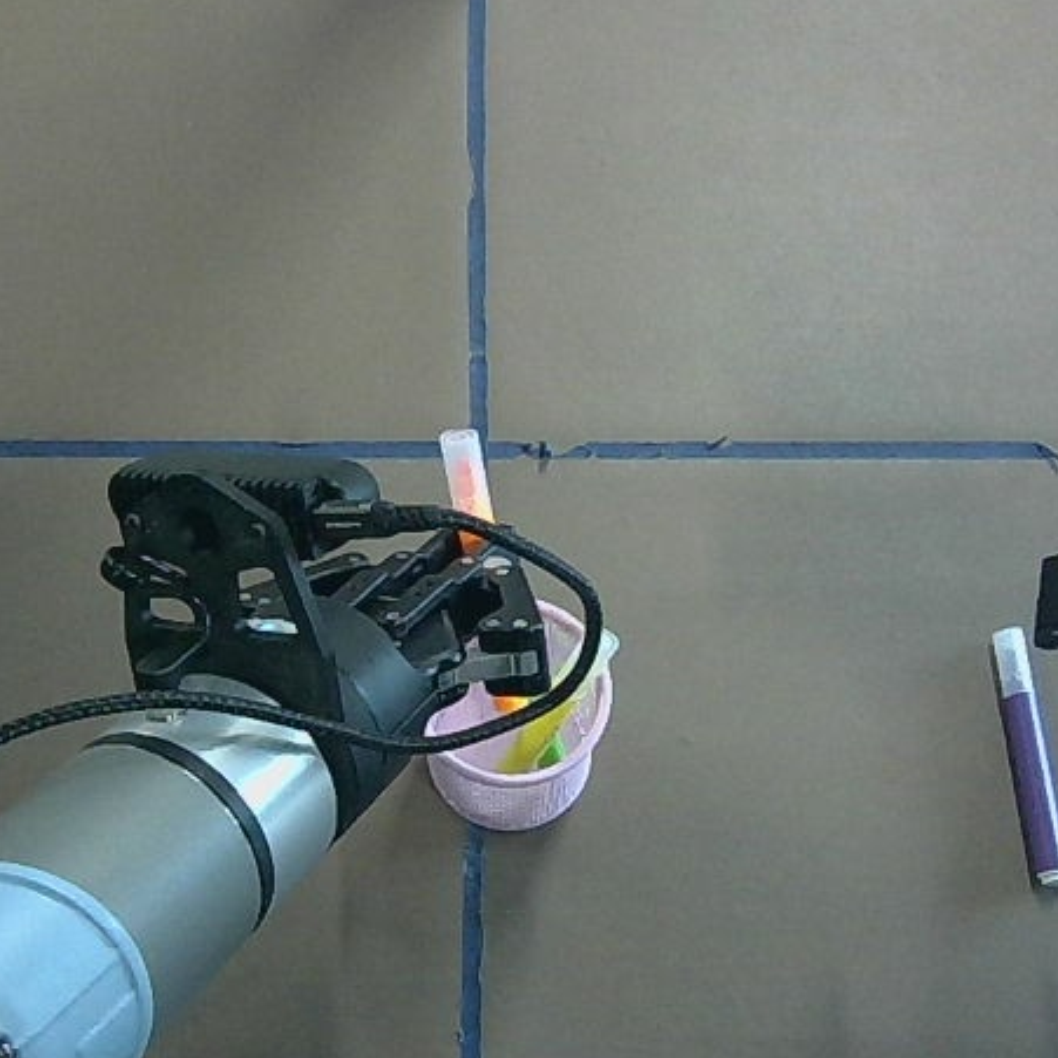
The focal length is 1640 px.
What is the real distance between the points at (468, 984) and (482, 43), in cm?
56.4
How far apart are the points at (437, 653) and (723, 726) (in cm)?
31.0
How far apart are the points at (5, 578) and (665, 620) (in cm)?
34.8
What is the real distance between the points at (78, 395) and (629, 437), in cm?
30.4
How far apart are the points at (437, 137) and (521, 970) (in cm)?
49.4
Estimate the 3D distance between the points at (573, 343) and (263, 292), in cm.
17.8
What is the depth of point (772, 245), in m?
0.94
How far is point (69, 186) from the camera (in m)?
0.96
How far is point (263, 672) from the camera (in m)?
0.51
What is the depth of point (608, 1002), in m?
0.80
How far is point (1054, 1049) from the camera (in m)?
0.79
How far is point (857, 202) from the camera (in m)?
0.96
